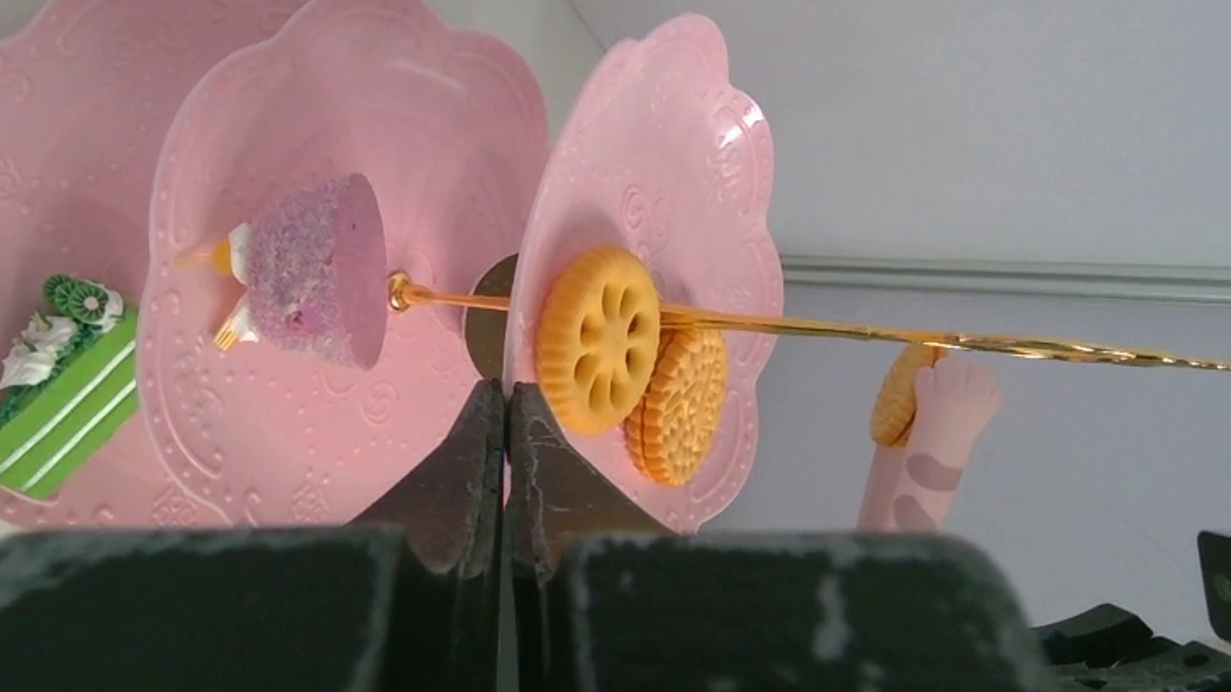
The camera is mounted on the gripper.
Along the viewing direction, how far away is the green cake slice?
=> approx. 23.6 cm
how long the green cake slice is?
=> approx. 7.6 cm
